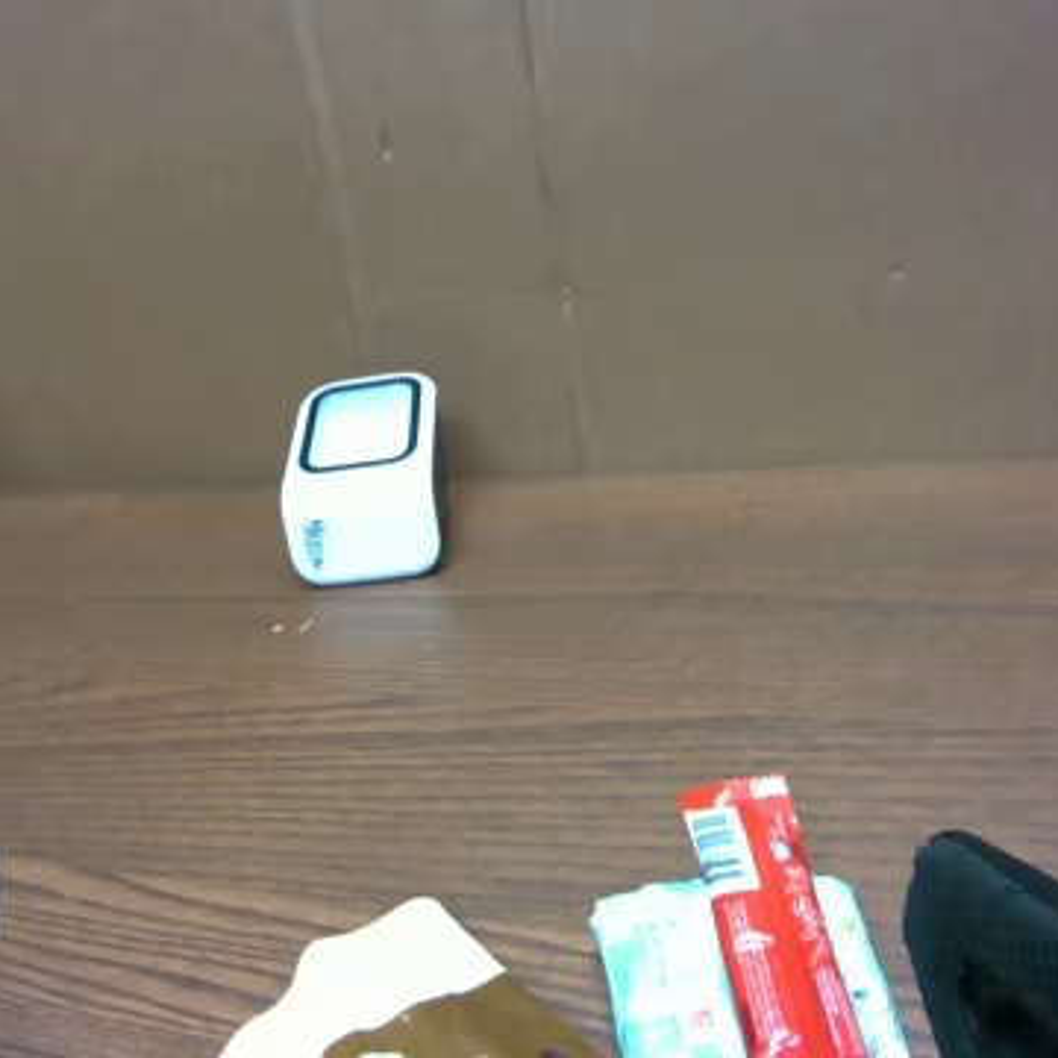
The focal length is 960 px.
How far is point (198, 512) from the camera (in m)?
0.706
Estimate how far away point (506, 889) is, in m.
0.330
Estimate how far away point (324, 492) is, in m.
0.535
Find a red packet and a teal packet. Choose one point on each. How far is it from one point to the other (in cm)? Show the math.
Red packet: at (742, 818), depth ~ 28.3 cm
Teal packet: at (656, 936), depth ~ 26.4 cm
Offset in the image plane ~ 4.0 cm
Depth offset = 28.3 - 26.4 = 1.9 cm
Straight-line distance = sqrt(offset in the image plane**2 + depth offset**2) = sqrt(4.0**2 + 1.9**2) = 4.4 cm
